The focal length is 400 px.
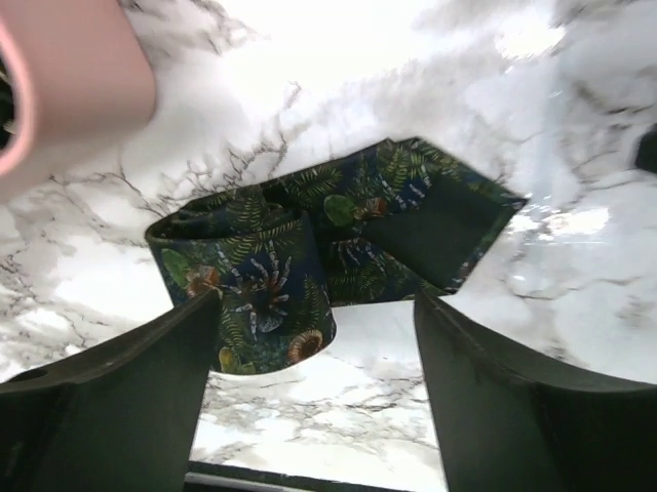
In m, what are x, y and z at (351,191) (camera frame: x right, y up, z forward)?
(0.009, 0.027, 0.185)

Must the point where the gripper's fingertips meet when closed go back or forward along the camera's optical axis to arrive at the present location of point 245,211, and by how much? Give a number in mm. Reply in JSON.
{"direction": "forward", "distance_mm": 18}

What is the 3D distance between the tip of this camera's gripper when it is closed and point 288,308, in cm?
2.6

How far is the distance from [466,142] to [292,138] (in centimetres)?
8.1

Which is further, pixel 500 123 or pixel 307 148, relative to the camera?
pixel 307 148

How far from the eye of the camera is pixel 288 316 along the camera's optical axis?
0.565 feet

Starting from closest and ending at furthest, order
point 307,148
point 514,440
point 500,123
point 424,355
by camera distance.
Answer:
point 514,440, point 424,355, point 500,123, point 307,148

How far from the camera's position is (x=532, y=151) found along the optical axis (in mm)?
176

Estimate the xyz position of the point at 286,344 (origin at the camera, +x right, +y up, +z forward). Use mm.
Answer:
(-19, -41, 175)

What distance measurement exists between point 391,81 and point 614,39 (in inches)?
3.43

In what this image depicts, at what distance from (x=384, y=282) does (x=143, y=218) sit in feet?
0.458

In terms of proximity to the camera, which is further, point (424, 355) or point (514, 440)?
point (424, 355)

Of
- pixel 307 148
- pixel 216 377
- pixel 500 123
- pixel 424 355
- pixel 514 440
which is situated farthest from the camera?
pixel 216 377

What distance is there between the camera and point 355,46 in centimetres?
17.4

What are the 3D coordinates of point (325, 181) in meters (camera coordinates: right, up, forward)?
(-0.002, 0.032, 0.185)

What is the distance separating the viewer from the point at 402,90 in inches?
6.97

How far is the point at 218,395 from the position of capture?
266mm

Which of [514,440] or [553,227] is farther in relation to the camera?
[553,227]

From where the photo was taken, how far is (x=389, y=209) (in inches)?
7.35

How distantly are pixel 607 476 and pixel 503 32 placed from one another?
166mm

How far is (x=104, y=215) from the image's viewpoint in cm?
23.1

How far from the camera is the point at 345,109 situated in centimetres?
18.5

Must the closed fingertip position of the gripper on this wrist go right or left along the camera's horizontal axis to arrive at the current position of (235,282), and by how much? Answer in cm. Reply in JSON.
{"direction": "left", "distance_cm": 3.2}

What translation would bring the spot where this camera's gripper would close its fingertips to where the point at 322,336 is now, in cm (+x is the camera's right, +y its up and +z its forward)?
(0.2, -2.1, 3.6)

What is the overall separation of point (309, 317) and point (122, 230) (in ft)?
0.430

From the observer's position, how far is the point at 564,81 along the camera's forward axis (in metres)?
0.164

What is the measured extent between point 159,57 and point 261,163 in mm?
69
